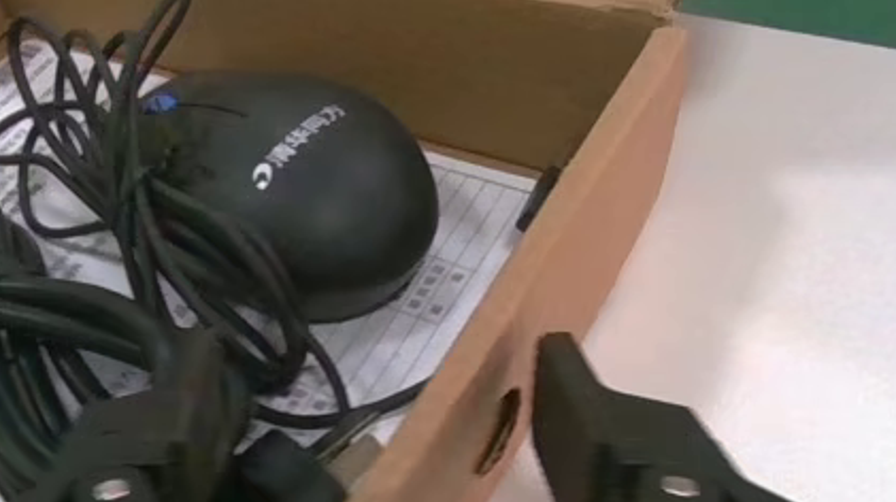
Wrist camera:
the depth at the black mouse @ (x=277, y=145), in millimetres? 217
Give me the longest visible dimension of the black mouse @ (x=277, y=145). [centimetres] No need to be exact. 8
